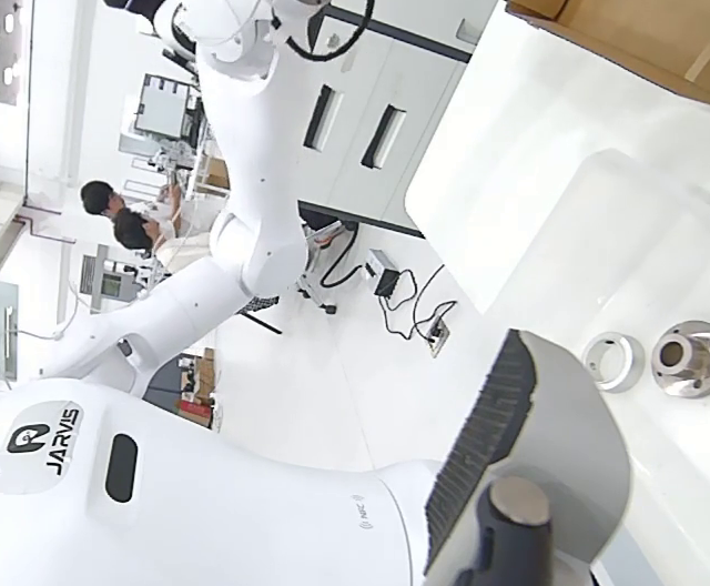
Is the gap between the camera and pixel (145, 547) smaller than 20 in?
Yes
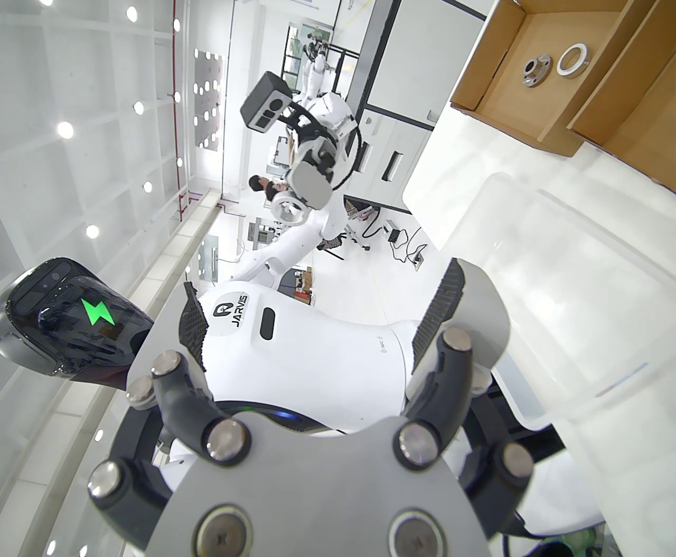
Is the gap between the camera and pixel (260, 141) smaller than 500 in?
Yes
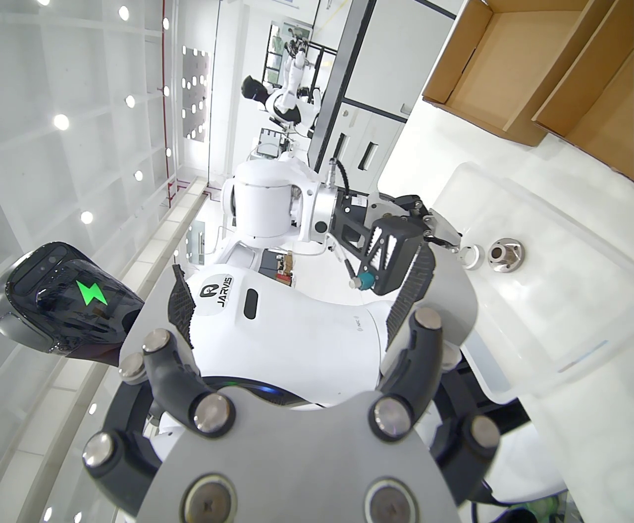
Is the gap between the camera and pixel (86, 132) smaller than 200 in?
Yes
